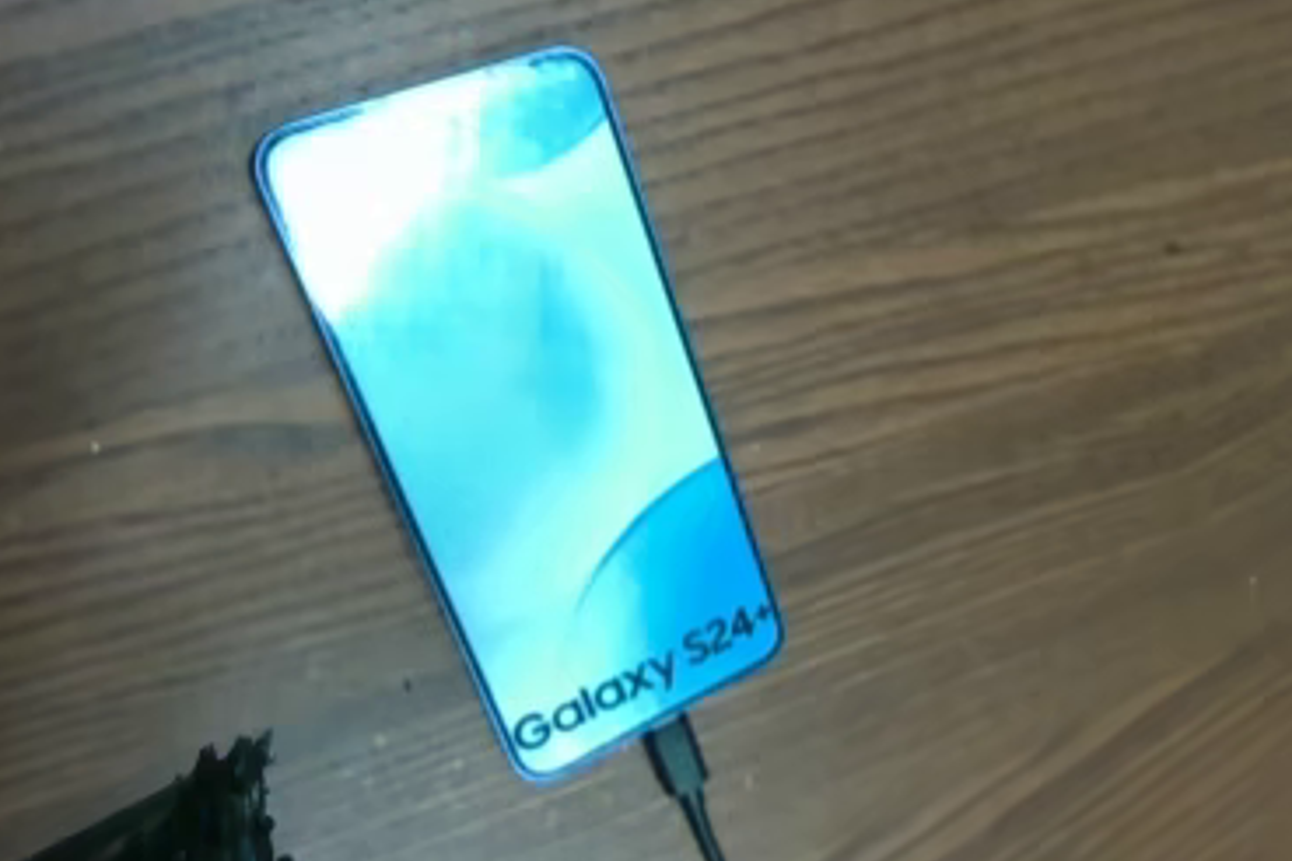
What's the physical length of the phone, in centimeters? Number only.
=> 15.8
Would you mind estimating how wide the phone is, in centimeters? Number only.
=> 7.4
Find the depth of the phone. In centimeters, please. Number only.
=> 24.2
